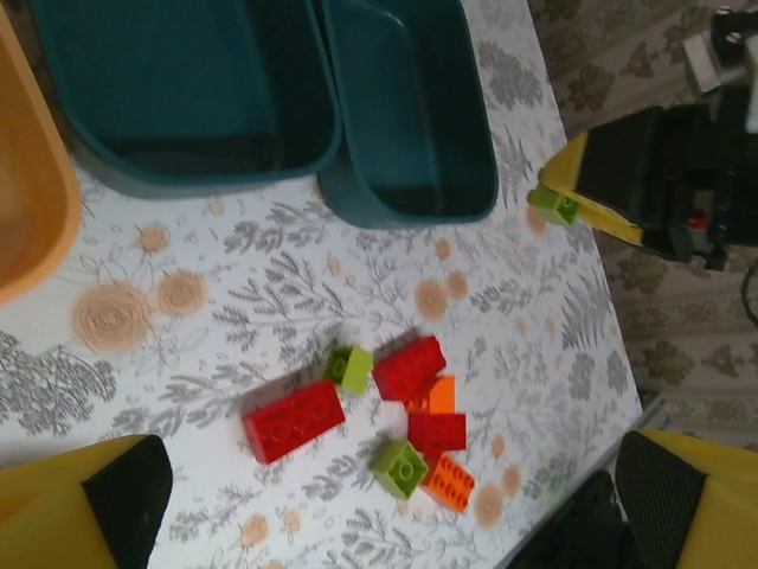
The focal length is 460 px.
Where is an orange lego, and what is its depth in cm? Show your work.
Location: (448, 483)
Edge pixels: (436, 498), (460, 467)
Size in pixels = √((460 − 436)² + (498 − 467)²) = 39 px
True size ≈ 3.2 cm
Distance from the camera = focal length × true size / size in pixels = 460 × 3.2 / 39 = 37.7 cm
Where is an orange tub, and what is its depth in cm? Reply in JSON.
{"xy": [40, 206], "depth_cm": 23.9}
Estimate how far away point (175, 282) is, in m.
0.295
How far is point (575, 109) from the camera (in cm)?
70.1
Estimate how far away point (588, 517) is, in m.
0.491
